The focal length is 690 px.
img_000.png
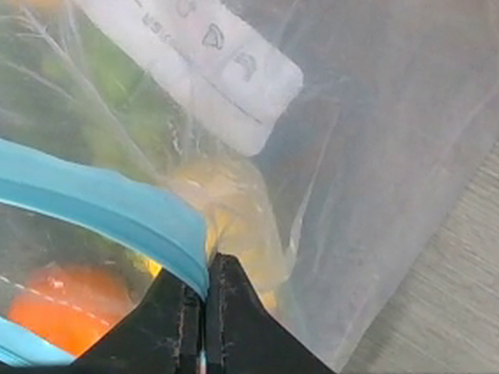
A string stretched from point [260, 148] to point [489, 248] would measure 12.2 centimeters.
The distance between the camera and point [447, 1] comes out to 31.6 centimeters.
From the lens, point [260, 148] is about 34.9 centimeters away.
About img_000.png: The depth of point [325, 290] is 36.6 centimeters.
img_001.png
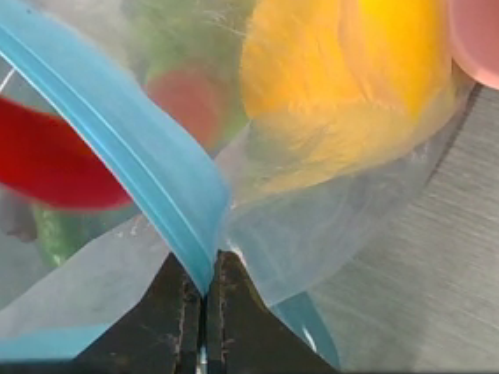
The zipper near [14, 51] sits 12.5 centimeters from the camera.
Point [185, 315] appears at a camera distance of 10.2 centimeters.
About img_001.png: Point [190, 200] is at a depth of 13.0 centimeters.
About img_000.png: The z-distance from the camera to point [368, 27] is 33.1 centimeters.
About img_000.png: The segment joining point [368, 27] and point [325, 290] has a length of 13.7 centimeters.
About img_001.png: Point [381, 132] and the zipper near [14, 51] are 15.5 centimeters apart.
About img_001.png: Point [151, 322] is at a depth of 9.9 centimeters.
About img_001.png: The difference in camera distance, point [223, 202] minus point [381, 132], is -11.3 centimeters.
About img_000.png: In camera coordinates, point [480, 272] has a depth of 34.6 centimeters.
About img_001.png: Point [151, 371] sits 8.0 centimeters from the camera.
